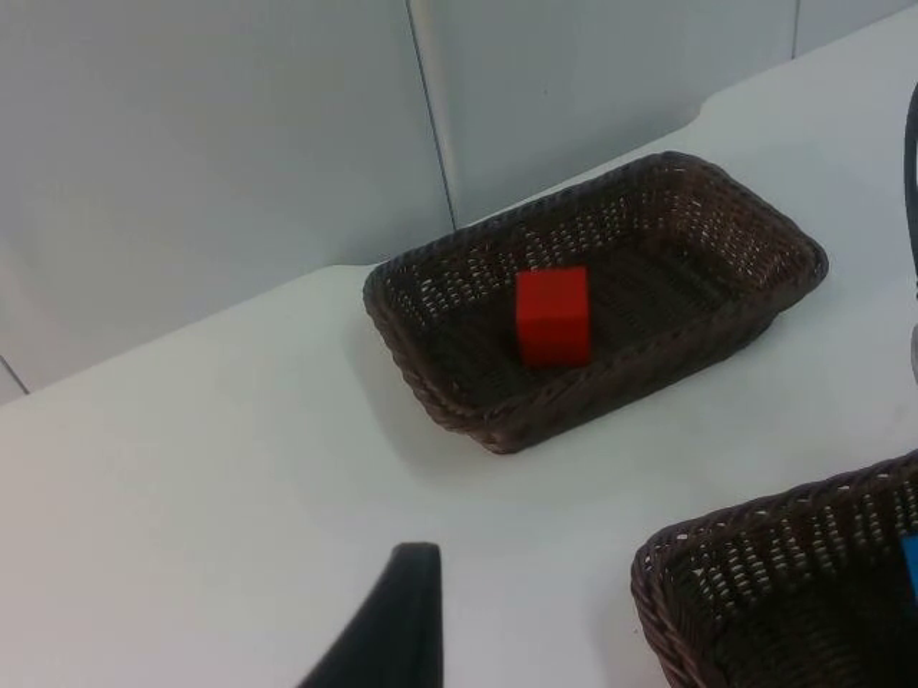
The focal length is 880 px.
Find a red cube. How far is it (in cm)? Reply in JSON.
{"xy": [555, 317], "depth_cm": 59.7}
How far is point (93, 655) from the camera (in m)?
0.549
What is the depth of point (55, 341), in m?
0.716
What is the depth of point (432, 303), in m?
0.682
